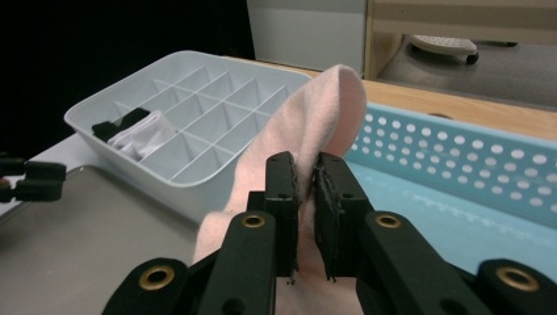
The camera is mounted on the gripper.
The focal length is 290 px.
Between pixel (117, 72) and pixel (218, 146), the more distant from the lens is pixel (117, 72).
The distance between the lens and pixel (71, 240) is 337 millimeters.
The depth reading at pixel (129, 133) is 359 millimeters.
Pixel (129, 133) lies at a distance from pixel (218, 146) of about 117 millimeters.
